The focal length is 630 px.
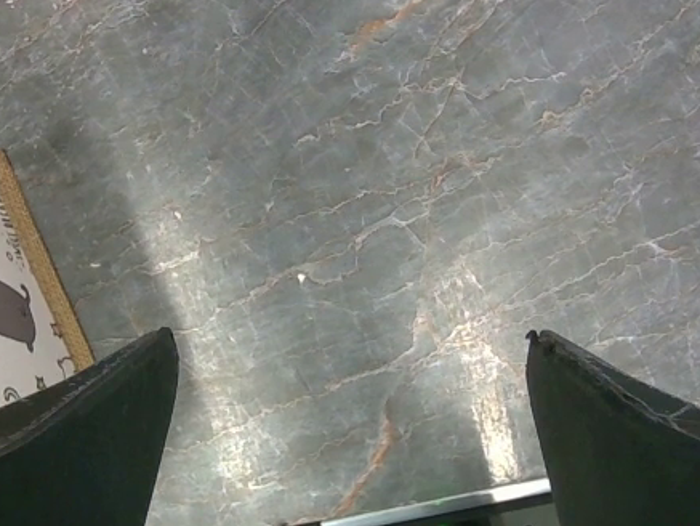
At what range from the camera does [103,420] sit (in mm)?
109

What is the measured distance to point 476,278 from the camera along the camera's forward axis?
0.36 metres

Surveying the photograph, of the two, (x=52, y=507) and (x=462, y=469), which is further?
(x=462, y=469)

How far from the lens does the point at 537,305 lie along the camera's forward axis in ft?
1.17

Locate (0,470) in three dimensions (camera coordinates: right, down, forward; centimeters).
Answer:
(-4.5, 2.7, 7.9)

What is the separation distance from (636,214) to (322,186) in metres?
0.17

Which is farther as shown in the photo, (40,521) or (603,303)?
(603,303)

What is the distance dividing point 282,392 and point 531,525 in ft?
0.55

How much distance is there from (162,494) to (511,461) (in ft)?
0.71

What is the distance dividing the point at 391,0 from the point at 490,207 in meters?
0.12

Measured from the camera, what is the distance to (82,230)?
36.8cm

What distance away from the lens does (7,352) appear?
304 mm

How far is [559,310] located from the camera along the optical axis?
355mm

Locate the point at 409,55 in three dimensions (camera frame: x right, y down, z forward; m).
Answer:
(0.032, -0.112, 0.340)

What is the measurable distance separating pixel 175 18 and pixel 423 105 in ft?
0.47

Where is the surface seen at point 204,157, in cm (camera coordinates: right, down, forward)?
(-8.2, -5.9, 35.7)

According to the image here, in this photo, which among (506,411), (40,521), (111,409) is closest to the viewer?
(40,521)

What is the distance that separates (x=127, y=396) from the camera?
12.0 cm

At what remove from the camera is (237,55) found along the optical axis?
0.35 meters

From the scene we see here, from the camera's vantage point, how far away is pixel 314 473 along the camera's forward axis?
0.38m

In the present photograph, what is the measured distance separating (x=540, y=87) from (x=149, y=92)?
21.6cm

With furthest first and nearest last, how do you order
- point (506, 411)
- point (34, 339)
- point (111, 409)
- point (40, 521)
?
point (506, 411) → point (34, 339) → point (111, 409) → point (40, 521)

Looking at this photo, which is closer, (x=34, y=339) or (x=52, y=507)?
(x=52, y=507)
